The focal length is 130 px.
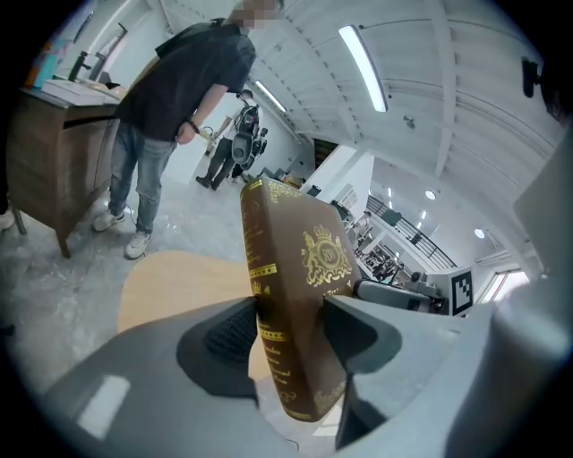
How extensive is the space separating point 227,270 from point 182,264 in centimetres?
19.9

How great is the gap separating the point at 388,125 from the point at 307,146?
3.535 meters

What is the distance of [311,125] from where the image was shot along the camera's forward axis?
3559 mm

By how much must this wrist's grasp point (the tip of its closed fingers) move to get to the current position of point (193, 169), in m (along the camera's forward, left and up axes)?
(1.464, 1.347, 0.953)

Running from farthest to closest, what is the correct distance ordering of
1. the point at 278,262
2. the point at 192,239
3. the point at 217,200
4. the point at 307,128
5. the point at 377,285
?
the point at 307,128, the point at 217,200, the point at 192,239, the point at 377,285, the point at 278,262

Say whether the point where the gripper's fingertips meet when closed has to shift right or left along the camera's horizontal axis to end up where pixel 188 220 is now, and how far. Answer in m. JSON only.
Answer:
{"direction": "left", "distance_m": 1.058}

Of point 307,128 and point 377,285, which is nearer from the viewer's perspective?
point 377,285

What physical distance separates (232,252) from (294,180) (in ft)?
9.867

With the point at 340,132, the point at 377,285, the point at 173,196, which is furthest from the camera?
the point at 340,132

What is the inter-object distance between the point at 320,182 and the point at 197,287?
11.996 feet

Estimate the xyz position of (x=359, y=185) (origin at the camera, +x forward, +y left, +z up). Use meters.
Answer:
(4.109, -2.383, 1.601)

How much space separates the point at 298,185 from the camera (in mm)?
3810

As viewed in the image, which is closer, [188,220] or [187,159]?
[188,220]

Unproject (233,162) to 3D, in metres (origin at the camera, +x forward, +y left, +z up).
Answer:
(2.040, 0.940, 1.201)

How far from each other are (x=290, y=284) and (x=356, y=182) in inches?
184.23

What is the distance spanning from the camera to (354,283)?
145 millimetres

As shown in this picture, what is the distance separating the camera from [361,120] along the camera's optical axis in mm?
2044

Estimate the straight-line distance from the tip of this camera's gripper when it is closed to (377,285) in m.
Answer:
0.098

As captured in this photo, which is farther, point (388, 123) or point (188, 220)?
point (388, 123)

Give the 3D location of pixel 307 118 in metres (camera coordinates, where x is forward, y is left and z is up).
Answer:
(3.314, -0.565, 3.445)

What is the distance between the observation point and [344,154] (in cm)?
319.9

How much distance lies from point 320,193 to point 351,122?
1.702 meters

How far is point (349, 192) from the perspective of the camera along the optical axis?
13.134ft

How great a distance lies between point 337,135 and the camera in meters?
2.921

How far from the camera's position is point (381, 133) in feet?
6.374

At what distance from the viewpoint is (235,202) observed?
2.446 m

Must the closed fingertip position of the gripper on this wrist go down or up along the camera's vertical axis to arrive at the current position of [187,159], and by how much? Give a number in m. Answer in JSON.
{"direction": "up", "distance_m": 1.055}
